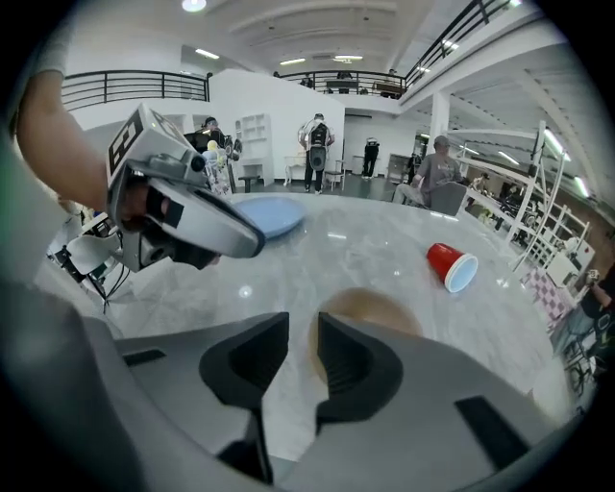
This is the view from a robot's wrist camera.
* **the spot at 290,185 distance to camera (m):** 3.66
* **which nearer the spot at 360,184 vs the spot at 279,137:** spot at 279,137
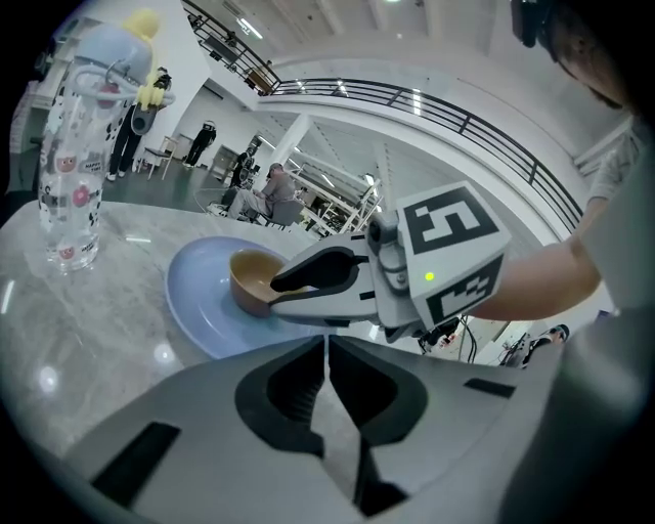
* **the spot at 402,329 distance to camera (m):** 0.11
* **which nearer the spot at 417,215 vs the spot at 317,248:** spot at 417,215
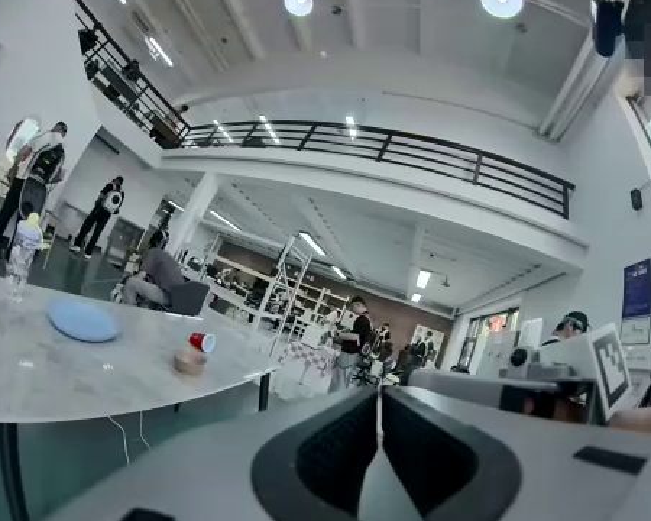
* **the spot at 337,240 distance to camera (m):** 4.86
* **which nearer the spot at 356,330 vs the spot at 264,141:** spot at 356,330
